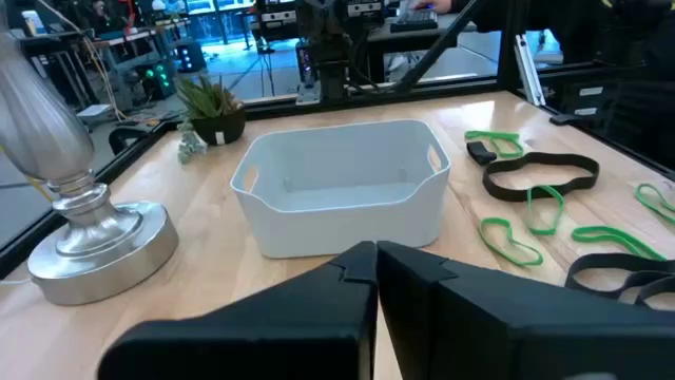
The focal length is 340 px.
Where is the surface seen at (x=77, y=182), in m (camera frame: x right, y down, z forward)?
(-0.239, -0.011, 0.308)

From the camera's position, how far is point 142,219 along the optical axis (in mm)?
362

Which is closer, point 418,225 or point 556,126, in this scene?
point 418,225

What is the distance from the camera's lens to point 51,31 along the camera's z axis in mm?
3269

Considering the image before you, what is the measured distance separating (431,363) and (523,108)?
654mm

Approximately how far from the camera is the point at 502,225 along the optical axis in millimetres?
340

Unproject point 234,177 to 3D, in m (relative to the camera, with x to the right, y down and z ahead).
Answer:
(-0.101, -0.015, 0.327)

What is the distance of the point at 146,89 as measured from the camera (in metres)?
3.832

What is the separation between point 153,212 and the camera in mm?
372

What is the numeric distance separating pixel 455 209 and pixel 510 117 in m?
0.300

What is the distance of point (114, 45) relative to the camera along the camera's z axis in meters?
3.568

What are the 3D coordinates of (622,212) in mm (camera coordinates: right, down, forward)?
(280, 19, 335)

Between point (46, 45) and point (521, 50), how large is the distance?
4.200 metres

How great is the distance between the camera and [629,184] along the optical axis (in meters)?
0.375

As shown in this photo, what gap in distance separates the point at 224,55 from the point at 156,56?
750 mm

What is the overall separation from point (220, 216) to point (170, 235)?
0.066 m

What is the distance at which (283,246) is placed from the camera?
32.6cm

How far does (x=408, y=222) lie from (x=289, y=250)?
116mm

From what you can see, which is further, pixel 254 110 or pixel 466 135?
pixel 254 110

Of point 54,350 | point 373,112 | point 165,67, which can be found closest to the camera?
point 54,350

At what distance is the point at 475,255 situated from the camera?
308mm

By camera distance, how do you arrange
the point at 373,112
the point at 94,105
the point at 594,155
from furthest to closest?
the point at 94,105 → the point at 373,112 → the point at 594,155
